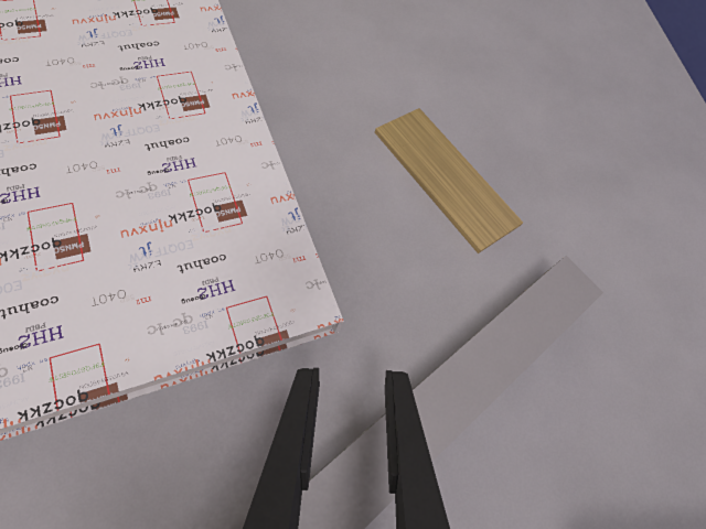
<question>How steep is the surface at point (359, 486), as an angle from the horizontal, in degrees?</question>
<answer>0 degrees</answer>
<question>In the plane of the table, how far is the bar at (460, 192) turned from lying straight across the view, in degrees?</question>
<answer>54 degrees</answer>
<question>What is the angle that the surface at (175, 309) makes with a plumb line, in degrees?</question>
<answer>90 degrees</answer>
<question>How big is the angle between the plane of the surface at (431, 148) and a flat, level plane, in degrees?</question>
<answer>0 degrees</answer>
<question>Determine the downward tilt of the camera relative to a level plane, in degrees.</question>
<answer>62 degrees</answer>
